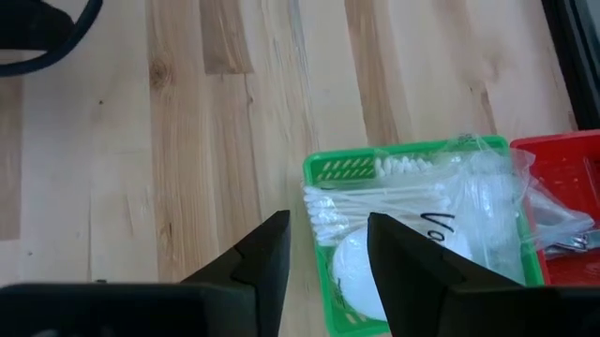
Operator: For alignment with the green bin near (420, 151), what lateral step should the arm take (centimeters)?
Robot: right 6.9
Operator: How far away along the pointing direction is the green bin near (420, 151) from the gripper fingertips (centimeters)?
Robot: 10.0
